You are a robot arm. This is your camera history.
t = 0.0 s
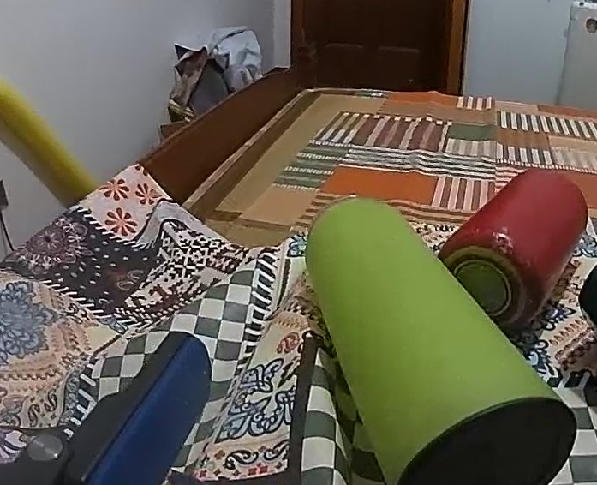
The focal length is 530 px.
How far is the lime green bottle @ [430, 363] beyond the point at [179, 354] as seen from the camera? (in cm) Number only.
5.0
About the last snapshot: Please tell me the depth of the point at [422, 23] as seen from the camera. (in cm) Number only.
249.2
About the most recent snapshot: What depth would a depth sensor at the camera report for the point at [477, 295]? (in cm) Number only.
24.5
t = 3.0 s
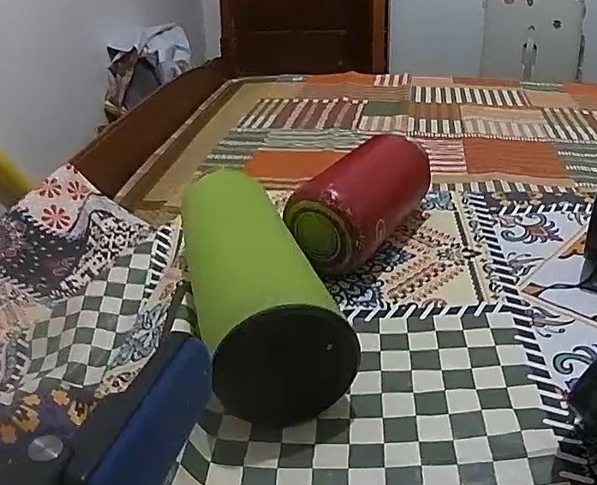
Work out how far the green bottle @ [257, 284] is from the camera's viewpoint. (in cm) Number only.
21.6
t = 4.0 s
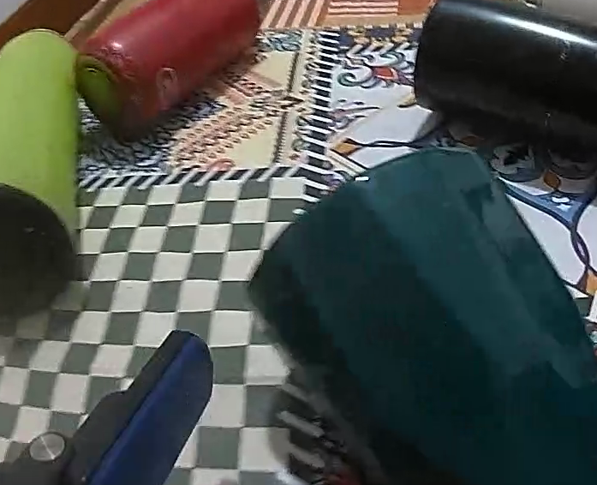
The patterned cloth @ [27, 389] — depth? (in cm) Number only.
17.6
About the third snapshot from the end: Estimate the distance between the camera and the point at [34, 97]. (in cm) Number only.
119.1
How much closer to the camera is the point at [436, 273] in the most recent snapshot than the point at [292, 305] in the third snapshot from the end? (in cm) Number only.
18.8
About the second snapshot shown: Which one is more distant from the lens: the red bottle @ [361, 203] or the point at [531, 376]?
red bottle @ [361, 203]
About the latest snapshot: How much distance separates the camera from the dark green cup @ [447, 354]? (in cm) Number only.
9.4
